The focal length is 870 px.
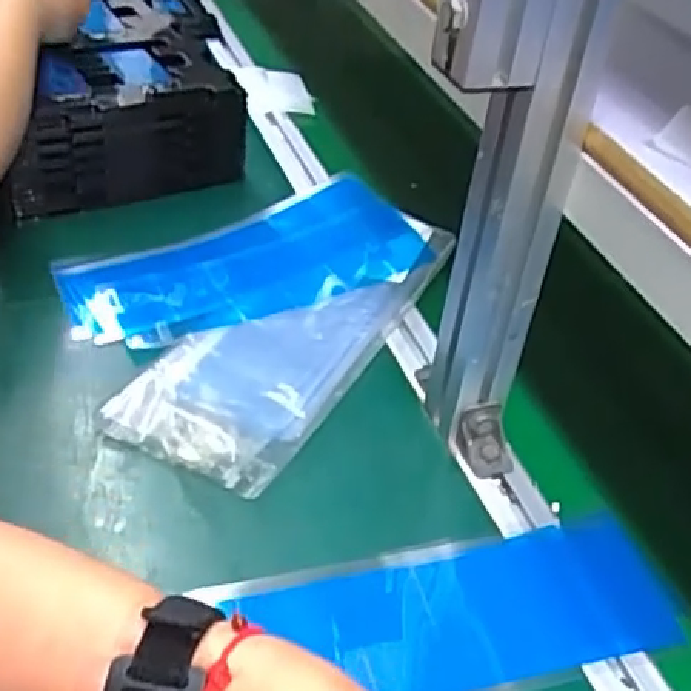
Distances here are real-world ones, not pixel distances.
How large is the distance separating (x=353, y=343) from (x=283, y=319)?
56mm

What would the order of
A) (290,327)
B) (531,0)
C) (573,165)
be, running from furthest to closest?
(290,327)
(573,165)
(531,0)

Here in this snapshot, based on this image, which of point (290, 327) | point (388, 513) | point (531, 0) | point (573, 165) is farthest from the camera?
point (290, 327)

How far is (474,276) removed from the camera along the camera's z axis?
20.17 inches

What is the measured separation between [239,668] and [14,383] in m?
0.370

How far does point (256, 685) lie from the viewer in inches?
11.91

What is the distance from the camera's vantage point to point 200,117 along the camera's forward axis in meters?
0.760

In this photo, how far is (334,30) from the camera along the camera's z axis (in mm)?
1181

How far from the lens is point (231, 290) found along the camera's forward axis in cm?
67.6

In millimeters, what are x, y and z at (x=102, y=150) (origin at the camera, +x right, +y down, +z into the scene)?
(-204, -164, 741)

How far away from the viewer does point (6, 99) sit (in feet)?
2.215

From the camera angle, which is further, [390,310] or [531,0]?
[390,310]

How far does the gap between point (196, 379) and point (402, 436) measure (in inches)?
5.73

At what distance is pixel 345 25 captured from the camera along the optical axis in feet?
3.807

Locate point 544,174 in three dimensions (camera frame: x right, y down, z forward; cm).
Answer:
(10.9, -9.4, 47.8)

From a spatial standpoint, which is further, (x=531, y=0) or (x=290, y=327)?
(x=290, y=327)

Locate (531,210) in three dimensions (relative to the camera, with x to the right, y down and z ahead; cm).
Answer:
(10.4, -7.6, 48.7)

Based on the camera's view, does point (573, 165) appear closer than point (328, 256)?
Yes

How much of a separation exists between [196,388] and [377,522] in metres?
0.152

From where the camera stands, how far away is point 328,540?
512 millimetres

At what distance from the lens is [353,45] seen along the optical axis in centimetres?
113.4

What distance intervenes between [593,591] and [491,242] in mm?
230

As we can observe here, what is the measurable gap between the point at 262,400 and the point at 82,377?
13.5 cm
